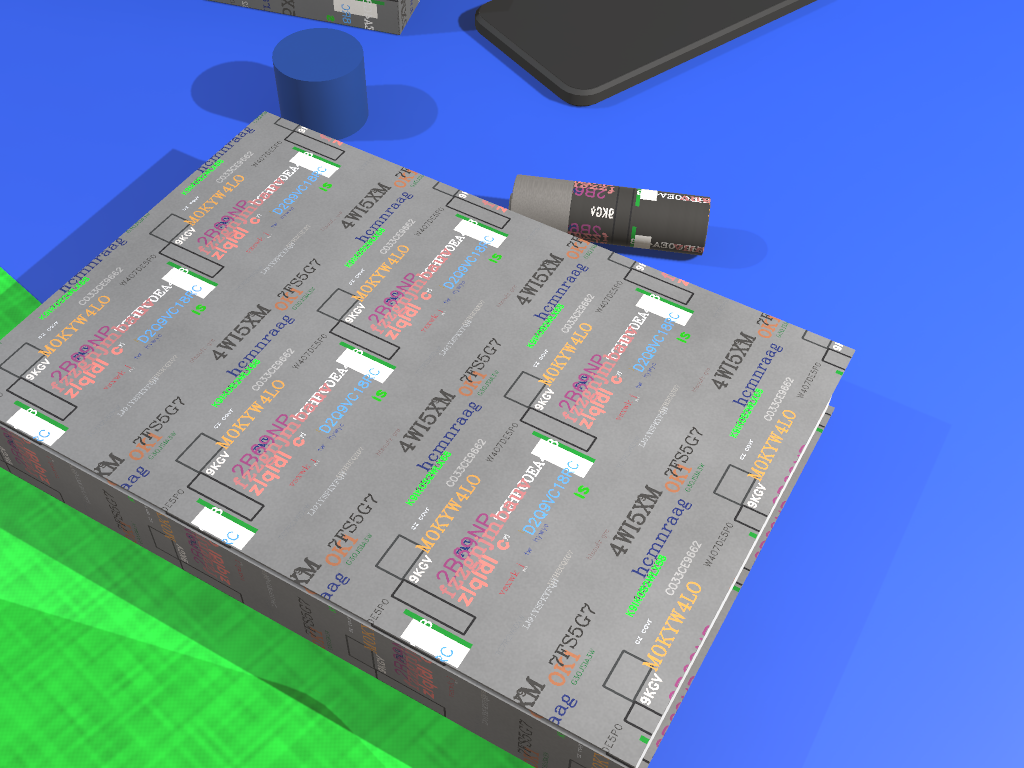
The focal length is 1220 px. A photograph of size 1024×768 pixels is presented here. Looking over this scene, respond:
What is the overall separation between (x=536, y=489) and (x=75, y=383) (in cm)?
14.0

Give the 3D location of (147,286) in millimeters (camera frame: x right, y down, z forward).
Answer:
(-115, -31, 385)

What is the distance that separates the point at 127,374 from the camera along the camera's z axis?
1.185 feet

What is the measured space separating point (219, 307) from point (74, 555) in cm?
8.6

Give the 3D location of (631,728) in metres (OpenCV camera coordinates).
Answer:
(0.029, 0.083, 0.293)

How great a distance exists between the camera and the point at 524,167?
1.550 feet

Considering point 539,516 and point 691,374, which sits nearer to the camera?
point 539,516

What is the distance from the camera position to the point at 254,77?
0.505 m

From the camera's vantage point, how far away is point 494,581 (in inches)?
12.55

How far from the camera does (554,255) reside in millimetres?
397

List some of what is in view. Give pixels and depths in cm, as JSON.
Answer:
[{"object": "battery", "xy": [615, 213], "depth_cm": 43.0}]

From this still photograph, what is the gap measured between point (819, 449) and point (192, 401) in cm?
19.4

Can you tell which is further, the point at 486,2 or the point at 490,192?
the point at 486,2

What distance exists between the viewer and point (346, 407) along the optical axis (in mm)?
355

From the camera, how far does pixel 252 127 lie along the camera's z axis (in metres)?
0.436

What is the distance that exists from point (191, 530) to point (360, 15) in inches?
10.97

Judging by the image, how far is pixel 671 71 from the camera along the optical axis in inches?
20.24

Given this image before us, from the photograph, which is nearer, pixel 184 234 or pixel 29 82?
pixel 184 234
